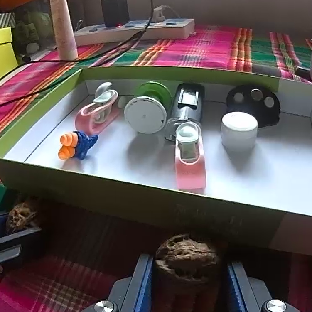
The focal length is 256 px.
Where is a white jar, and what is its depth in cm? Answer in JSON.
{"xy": [239, 129], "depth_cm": 17.3}
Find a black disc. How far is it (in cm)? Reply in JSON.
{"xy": [252, 102], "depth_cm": 19.8}
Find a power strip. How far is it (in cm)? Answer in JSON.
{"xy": [134, 29], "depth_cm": 39.0}
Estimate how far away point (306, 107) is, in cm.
20.7
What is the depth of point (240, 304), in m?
0.080
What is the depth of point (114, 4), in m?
0.377
